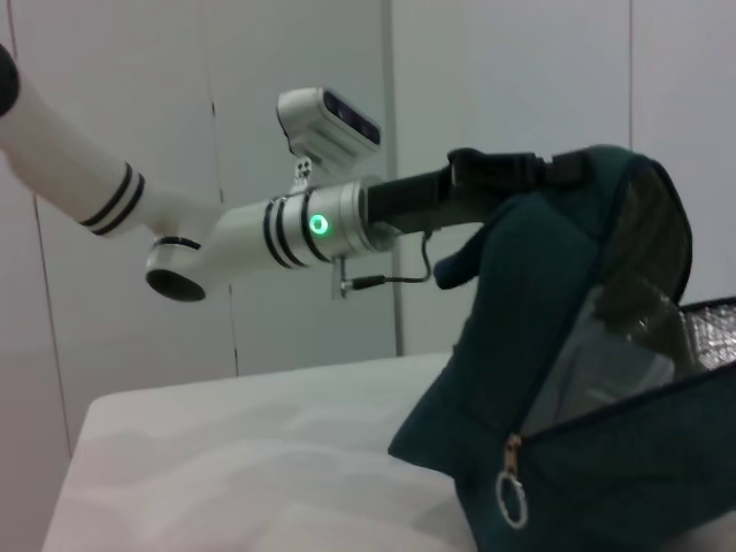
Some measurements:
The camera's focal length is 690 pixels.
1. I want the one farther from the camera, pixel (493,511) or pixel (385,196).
pixel (385,196)
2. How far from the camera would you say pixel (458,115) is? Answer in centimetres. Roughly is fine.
108 cm
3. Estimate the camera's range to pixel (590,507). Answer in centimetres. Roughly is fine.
37 cm
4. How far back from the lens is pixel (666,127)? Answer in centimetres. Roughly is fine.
67 cm
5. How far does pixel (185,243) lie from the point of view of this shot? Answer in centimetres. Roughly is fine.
55 cm
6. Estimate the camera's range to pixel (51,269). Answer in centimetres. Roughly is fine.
133 cm
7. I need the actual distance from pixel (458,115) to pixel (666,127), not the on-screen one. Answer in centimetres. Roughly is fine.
45 cm
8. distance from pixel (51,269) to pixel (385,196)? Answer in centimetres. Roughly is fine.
106 cm
